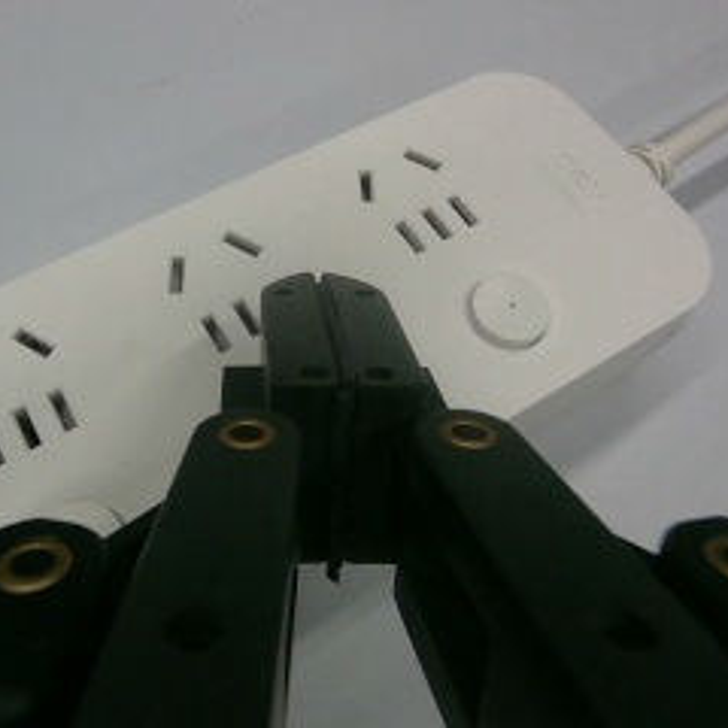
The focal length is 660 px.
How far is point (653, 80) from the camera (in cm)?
19.0
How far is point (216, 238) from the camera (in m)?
0.127
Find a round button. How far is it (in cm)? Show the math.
Pixel: (511, 304)
Edges: (468, 313), (550, 313)
Apparent span = 550 - 468 = 82 px
Actual span: about 1.5 cm
Depth = focal length * actual span / apparent span = 660 * 1.5 / 82 = 12.1 cm
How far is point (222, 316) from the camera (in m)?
0.120
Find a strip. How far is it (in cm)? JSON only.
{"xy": [86, 304], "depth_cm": 12.0}
